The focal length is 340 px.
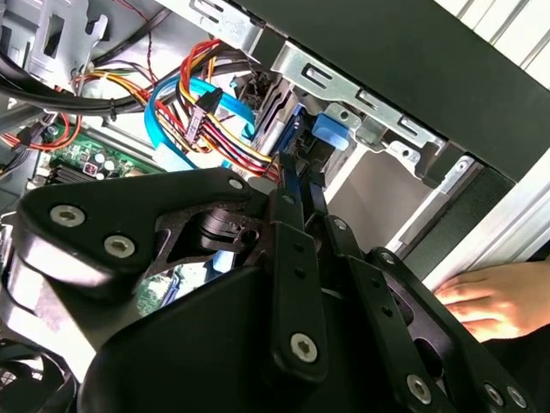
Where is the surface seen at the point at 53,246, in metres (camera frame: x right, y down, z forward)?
(-0.041, 0.007, 0.063)

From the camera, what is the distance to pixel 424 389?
2.67 inches

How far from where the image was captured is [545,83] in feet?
1.009

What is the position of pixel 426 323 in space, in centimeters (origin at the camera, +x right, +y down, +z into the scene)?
(4.5, 3.5, 10.2)

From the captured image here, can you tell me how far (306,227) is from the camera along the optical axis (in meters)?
0.130

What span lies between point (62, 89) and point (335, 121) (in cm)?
21.0

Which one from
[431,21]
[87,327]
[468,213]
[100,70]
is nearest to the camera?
[87,327]

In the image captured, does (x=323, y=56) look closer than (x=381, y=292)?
No

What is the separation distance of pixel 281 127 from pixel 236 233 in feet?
0.236

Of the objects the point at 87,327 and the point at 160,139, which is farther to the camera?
the point at 160,139

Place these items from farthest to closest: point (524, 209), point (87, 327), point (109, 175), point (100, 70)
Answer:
point (524, 209) → point (109, 175) → point (100, 70) → point (87, 327)

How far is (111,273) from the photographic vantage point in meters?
0.065

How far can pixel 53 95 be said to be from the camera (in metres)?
0.213

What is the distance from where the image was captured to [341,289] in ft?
0.320

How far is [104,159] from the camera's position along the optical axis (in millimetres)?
297

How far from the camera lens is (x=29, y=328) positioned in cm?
7.4

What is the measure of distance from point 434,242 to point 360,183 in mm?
118

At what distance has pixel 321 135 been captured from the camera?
153 millimetres

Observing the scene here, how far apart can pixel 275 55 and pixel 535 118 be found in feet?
0.363

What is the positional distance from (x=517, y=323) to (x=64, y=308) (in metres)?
0.440

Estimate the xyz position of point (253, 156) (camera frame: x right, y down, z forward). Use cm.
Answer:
(-1.0, -2.3, 16.1)

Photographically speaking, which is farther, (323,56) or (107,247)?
(323,56)

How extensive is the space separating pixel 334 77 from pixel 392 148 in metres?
0.047
